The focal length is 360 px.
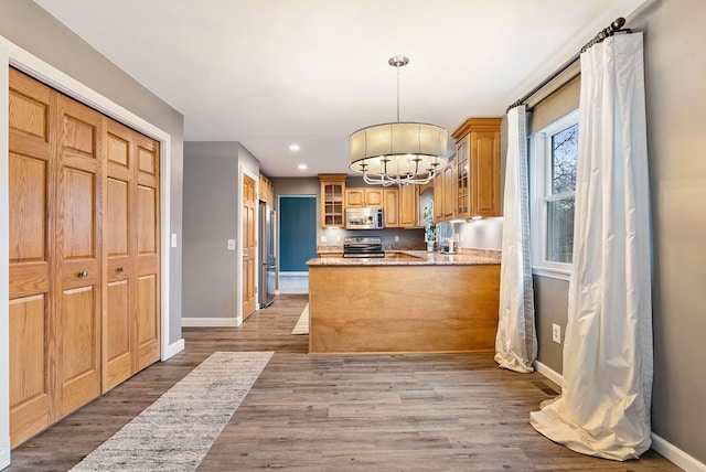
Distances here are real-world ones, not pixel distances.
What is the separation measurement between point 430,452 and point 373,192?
5.35 m

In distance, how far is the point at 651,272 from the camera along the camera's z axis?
1.88m

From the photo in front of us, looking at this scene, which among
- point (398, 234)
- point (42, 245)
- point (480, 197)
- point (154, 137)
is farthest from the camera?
point (398, 234)

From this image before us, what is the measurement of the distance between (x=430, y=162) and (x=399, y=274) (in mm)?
1136

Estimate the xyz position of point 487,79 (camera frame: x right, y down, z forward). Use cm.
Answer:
(103, -120, 280)

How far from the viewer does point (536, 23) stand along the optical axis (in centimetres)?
208

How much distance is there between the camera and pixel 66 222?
220 centimetres

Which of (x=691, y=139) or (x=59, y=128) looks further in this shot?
(x=59, y=128)

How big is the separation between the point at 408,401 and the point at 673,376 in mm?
1419

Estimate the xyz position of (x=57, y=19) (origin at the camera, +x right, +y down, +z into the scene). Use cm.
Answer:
(-167, -122, 206)

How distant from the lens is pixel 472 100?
10.6 feet

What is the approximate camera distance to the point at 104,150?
252 cm

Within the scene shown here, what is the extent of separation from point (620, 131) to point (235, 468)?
2.58 m

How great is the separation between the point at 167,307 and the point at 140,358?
49 centimetres

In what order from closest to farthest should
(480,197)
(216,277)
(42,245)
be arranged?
(42,245)
(480,197)
(216,277)

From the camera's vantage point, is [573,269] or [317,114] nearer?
[573,269]

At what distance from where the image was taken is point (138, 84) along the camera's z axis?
285 cm

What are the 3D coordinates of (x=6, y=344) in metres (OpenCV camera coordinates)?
(-1.67, 0.52, 1.75)

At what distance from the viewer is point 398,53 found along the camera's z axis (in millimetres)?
2391

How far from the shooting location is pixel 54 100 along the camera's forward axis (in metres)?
2.11

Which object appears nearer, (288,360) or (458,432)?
(458,432)

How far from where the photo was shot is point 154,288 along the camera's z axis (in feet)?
10.4

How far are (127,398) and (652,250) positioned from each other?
331 cm
